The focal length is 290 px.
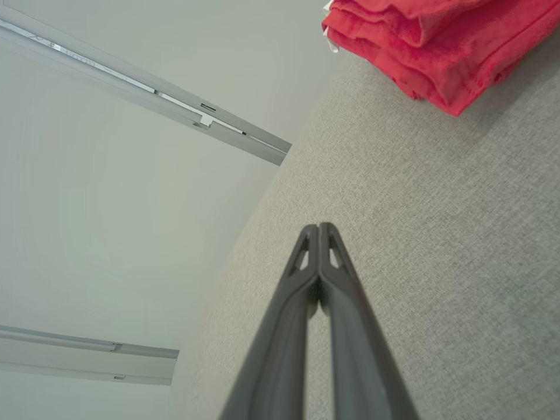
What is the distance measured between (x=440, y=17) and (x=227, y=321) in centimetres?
40.5

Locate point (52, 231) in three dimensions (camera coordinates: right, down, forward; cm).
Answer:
(-50.9, 4.8, 68.3)

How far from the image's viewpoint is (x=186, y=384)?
50.6 cm

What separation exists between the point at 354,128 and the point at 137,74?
17.91 inches

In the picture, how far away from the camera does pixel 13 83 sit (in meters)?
0.520

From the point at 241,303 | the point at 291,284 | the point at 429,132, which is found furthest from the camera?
the point at 241,303

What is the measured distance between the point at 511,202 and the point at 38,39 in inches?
26.58

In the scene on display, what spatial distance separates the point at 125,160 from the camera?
62.6 centimetres

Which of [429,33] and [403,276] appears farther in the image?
[403,276]

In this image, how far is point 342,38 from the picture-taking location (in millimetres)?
186

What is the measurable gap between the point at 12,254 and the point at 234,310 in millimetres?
630

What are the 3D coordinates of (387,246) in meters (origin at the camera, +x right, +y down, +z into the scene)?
(0.072, 0.024, 0.186)

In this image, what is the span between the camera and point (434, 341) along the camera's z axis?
14.1 centimetres

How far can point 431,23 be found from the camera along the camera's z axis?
0.117 metres

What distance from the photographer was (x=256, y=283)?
1.170 ft

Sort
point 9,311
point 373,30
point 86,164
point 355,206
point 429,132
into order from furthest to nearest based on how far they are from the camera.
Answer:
1. point 9,311
2. point 86,164
3. point 355,206
4. point 429,132
5. point 373,30

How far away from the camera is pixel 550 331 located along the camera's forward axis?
101 mm

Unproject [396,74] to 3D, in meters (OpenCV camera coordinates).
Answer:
(0.061, -0.072, 0.146)

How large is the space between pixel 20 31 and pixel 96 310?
673 millimetres

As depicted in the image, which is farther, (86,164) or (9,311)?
(9,311)

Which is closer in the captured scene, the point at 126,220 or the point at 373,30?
the point at 373,30

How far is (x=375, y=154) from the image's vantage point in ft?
0.753

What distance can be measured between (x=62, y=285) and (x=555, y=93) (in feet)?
3.175
